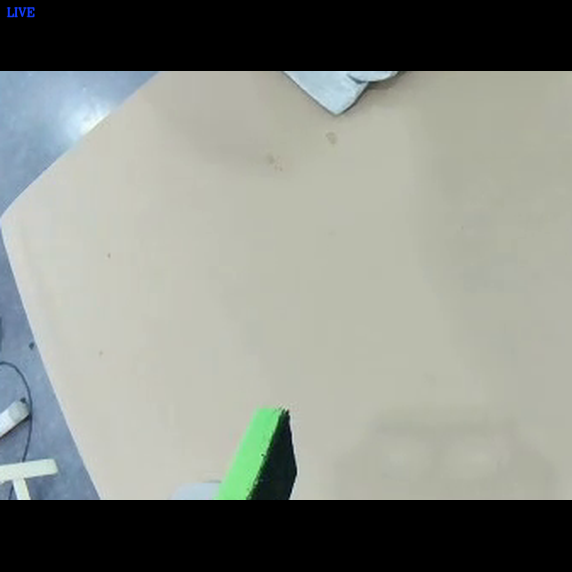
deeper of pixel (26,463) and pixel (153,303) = pixel (26,463)
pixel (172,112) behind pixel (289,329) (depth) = 8.1 cm
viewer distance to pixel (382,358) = 46.4 cm
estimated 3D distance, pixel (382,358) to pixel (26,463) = 153.7 cm
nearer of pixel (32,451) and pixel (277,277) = pixel (277,277)
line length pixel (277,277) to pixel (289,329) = 4.5 cm
